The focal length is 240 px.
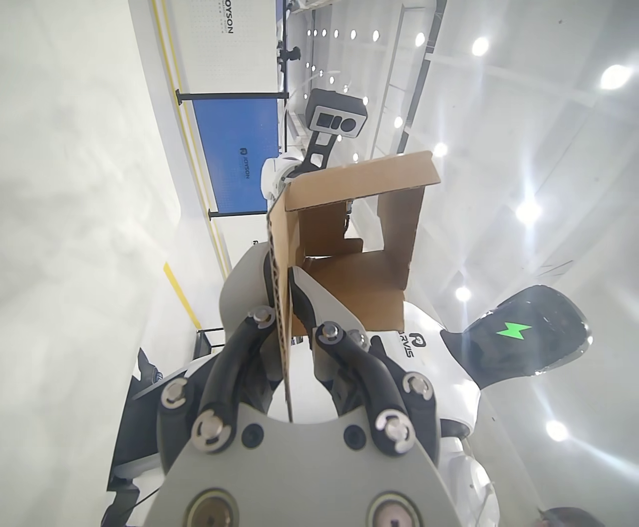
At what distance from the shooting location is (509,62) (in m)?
2.970

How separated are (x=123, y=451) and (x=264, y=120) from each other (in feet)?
9.809

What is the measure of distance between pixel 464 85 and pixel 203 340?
535.9 cm

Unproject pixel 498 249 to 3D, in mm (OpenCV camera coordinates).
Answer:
(3193, -300, 3815)

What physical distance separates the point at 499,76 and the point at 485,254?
8.829 ft

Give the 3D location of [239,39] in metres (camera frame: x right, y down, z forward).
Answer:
(-0.616, -2.147, 2.121)

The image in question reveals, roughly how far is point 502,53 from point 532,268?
3.170m

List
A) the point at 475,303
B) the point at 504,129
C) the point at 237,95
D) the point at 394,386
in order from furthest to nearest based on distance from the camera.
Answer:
the point at 475,303, the point at 504,129, the point at 237,95, the point at 394,386

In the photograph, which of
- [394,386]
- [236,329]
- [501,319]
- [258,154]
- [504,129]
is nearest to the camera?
[394,386]

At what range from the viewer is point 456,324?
4.582 meters

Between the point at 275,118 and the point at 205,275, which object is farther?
the point at 205,275

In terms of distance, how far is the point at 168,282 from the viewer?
77.15 inches

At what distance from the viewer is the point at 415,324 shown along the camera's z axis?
505 millimetres

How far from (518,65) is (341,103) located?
4.639m

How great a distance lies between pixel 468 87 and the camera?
360.1 cm

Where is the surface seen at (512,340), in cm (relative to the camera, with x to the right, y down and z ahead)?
(43.1, 15.0, 47.4)

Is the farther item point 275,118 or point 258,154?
point 258,154

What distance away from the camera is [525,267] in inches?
138.51

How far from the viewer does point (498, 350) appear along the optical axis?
19.30 inches

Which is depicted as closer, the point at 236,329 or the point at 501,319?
the point at 236,329

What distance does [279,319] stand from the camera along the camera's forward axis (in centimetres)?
9.6

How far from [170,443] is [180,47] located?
3181 mm

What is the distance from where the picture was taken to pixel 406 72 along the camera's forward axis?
447.9 centimetres
